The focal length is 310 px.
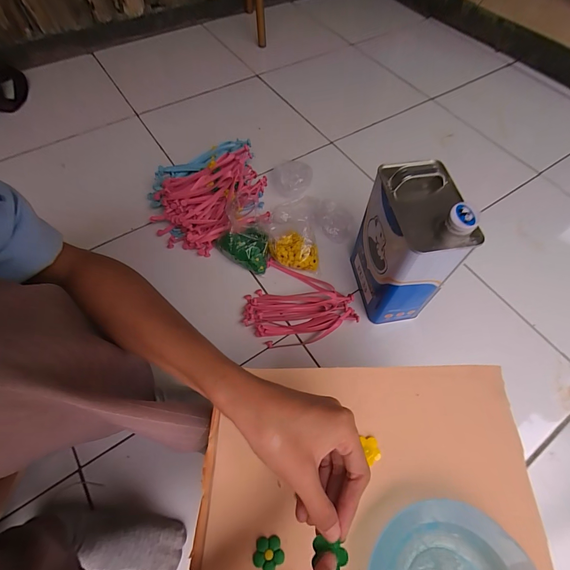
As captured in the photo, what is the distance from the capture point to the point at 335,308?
577mm

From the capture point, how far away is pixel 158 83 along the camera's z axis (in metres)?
1.161

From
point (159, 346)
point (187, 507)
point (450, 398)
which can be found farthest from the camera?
point (187, 507)

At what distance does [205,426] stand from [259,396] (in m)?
0.124

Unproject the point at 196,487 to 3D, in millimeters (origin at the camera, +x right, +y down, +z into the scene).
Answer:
(-130, 304, 462)

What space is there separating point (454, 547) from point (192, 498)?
367mm

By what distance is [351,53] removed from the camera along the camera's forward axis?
102.2 cm

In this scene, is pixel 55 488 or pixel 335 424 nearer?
pixel 335 424

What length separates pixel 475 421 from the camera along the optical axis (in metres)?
0.285

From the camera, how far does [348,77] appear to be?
3.417ft

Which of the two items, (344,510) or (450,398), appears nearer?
(344,510)

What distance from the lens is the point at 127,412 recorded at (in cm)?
21.8

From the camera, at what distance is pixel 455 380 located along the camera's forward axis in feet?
0.982

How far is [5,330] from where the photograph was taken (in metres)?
0.169

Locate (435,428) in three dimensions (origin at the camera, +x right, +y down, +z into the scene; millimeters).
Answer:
(145, 138, 285)

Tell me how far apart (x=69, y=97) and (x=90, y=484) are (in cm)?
101.1

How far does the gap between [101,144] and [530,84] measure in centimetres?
127.0

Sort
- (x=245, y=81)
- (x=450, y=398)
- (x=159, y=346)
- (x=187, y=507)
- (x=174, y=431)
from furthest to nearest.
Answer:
(x=245, y=81) > (x=187, y=507) > (x=450, y=398) > (x=174, y=431) > (x=159, y=346)

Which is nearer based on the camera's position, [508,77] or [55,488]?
[55,488]

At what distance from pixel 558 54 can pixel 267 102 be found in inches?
36.25

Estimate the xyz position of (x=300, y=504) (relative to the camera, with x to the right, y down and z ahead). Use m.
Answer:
(0.012, 0.152, 0.208)

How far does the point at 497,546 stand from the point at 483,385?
129 millimetres

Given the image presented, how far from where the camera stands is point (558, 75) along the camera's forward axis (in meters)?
0.917
